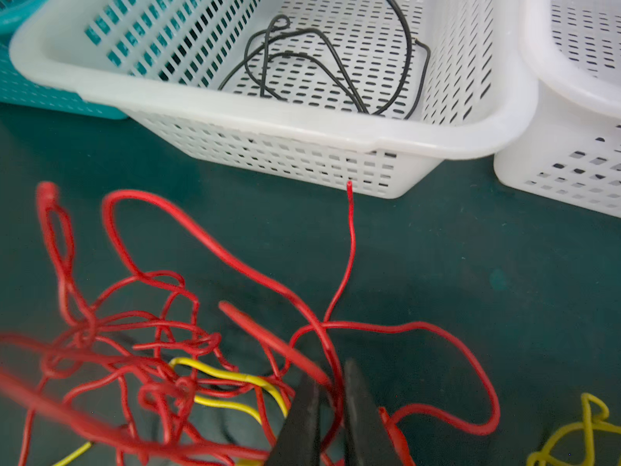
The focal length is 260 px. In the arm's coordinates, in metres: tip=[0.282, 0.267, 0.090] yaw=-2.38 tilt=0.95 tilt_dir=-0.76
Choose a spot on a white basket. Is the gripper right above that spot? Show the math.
White basket: pixel (602, 152)
Going straight down, the gripper lands at: (338, 372)
Error right in the picture ~ 0.138 m
Error up in the picture ~ 0.092 m
Picture right, in the arm's axes = (cos(yaw), sin(yaw)) = (cos(-2.38), sin(-2.38)) = (-0.724, -0.690)
Picture up, in the arm's axes = (-sin(yaw), cos(yaw)) = (0.690, -0.724)
Move = error right * picture right + error up * picture up = 0.138 * (-0.724, -0.690) + 0.092 * (0.690, -0.724) = (-0.036, -0.162) m
New position = tip + move = (0.282, 0.267) + (-0.036, -0.162) = (0.246, 0.105) m
Distance to move = sqrt((-0.036)**2 + (-0.162)**2) = 0.166 m
Lined up (within 0.02 m)? 0.166 >= 0.02, so no
